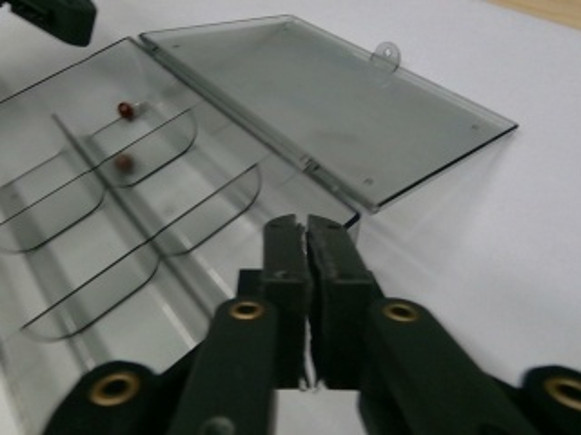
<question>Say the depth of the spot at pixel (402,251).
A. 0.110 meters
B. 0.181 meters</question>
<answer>B</answer>
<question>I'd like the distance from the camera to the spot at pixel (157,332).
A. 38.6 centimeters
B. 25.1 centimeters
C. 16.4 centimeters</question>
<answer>C</answer>
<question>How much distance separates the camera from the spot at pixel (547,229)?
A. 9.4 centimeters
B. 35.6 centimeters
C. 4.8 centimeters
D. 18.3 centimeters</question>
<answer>D</answer>
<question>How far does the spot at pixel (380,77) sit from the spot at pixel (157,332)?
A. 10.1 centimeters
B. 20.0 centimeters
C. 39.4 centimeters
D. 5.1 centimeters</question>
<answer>B</answer>
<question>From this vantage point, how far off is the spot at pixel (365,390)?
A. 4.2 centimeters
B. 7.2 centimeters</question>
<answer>B</answer>
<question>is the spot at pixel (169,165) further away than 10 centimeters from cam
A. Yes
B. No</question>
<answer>A</answer>
